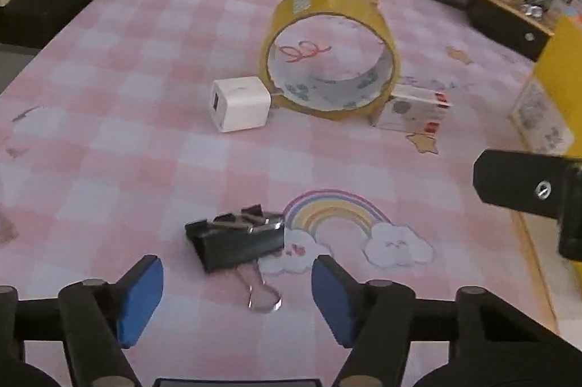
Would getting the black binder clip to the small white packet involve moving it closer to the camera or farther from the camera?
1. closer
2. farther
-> 2
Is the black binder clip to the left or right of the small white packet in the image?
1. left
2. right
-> 1
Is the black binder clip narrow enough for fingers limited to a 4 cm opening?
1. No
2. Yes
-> 2
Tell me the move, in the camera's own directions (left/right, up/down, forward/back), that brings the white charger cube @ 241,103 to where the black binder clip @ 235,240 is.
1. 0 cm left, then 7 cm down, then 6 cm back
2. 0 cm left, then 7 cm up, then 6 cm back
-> 1
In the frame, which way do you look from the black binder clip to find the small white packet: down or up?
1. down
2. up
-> 2
